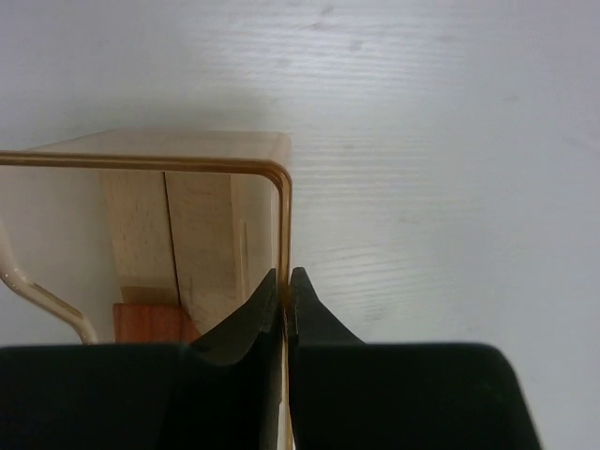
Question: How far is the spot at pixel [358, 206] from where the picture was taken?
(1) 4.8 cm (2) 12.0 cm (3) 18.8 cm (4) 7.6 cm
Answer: 3

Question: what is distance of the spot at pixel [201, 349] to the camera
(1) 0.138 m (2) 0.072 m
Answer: 2

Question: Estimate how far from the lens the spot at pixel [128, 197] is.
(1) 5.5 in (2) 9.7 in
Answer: 1

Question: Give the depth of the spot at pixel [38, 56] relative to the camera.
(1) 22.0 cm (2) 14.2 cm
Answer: 2

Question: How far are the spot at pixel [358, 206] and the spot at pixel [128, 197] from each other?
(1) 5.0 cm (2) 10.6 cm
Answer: 2

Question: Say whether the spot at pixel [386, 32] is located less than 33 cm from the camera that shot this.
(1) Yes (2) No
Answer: 1

